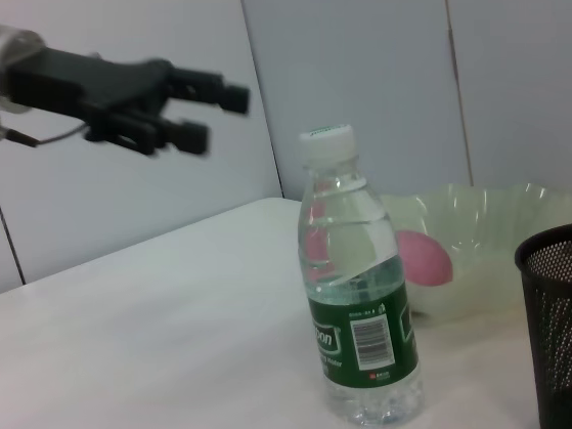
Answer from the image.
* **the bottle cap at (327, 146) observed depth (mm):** 342
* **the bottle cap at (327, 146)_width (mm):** 30
